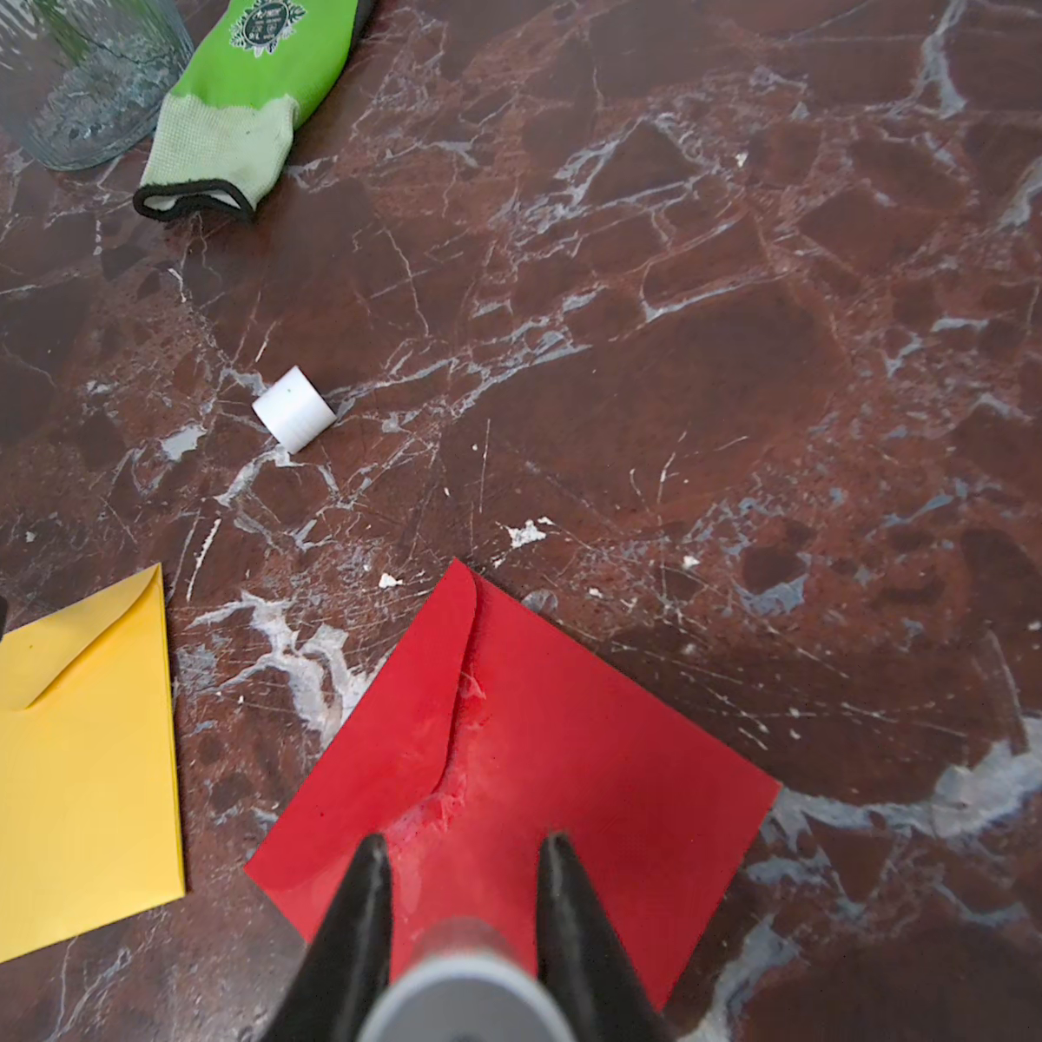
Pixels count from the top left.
(1) How far is the cap from me, looking through this camera? A rough figure will do. Use a full sentence.
Solution: In camera coordinates, the cap has a depth of 22 centimeters.
(2) closest to cam between the glue stick and the red envelope? Use a full sentence.
Solution: Comparing how far the glue stick and the red envelope are from the camera, the nearer is the glue stick.
(3) Find the true width of the cap. A rough figure will do. Use a full sentence.
Solution: The cap is roughly 2 centimeters across.
(4) How far away does the bench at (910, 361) sit from the point where this was shot? A rough figure will do. Use a full sentence.
Solution: The image puts the bench at a depth of 19 centimeters.
(5) I want to know how far the glue stick at (463, 956) is from the cap at (293, 409). A rough figure will do. Use a full sentence.
Solution: From the glue stick to the cap it is 18 centimeters.
